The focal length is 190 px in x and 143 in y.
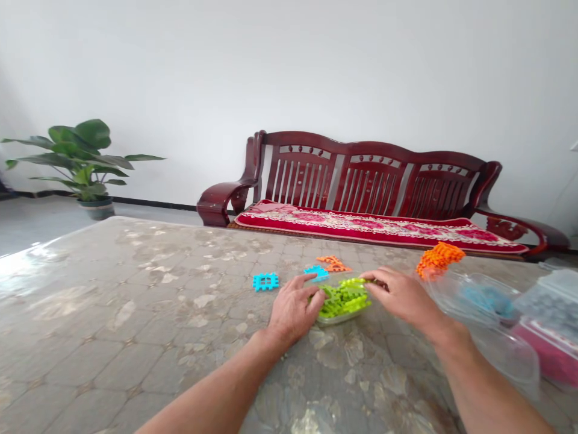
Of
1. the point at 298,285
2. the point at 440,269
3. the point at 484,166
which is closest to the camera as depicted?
the point at 298,285

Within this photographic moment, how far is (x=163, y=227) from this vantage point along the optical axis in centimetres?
66.8

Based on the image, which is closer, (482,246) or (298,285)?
(298,285)

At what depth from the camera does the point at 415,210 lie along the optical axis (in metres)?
1.317

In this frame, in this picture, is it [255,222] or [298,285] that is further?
[255,222]

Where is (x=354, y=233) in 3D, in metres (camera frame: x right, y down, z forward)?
(0.332, 0.110, 0.926)

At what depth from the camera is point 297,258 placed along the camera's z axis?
0.533m

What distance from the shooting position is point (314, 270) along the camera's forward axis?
48.6 centimetres

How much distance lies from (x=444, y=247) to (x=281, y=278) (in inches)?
16.85

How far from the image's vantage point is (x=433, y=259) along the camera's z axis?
1.494 feet

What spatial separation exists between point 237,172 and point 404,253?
6.877 feet

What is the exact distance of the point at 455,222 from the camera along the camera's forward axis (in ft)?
4.157

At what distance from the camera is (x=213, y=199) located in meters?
0.910

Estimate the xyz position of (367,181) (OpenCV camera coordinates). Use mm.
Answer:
(564, -339, 1292)

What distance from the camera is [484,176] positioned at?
1152 millimetres

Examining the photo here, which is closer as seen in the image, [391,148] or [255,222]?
[255,222]

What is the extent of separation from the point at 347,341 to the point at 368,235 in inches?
27.29

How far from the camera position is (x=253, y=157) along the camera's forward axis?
128.4cm

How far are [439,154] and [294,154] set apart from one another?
1004 mm

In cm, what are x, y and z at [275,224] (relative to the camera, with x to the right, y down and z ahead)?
(-6.2, 4.8, 97.7)

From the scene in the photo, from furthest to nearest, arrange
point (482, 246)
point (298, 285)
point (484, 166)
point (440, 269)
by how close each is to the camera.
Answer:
point (484, 166) > point (482, 246) > point (440, 269) > point (298, 285)

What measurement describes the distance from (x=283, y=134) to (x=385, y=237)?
1.057 m

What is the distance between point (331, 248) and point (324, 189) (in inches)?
33.42
